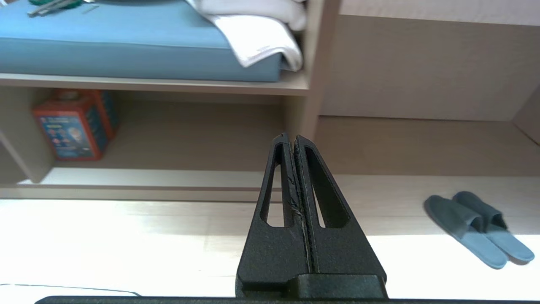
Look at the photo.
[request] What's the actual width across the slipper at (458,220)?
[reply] 10.5 centimeters
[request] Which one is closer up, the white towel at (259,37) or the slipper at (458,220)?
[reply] The white towel
